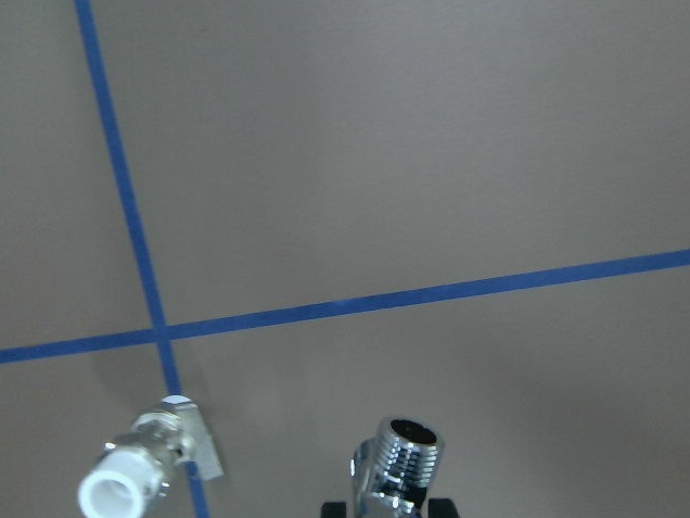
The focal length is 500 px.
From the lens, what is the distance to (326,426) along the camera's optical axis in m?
0.345

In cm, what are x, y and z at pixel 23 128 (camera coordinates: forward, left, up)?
(33.7, 21.7, 8.8)

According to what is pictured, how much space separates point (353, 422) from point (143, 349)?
6.04 inches

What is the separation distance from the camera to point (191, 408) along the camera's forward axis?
341mm

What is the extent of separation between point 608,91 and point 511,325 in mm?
155

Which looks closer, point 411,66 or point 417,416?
point 411,66

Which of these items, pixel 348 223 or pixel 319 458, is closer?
pixel 348 223

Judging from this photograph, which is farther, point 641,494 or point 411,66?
point 641,494

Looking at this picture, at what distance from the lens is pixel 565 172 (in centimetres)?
31.2

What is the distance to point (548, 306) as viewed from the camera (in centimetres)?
32.3

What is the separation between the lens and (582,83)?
1.001ft

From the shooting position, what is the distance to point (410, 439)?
15.2cm

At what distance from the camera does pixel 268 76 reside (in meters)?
0.320

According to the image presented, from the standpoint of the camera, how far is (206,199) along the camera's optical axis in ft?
1.091

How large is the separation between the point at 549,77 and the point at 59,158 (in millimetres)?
321

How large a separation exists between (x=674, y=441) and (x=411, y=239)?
0.711ft

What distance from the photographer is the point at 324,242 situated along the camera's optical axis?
1.083ft

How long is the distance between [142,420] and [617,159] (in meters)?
0.338

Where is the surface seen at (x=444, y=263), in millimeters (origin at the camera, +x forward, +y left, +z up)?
(325, -64, -3)

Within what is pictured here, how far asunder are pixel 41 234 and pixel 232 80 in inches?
6.66

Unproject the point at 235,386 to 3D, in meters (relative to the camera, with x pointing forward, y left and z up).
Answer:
(0.347, 0.075, -0.088)
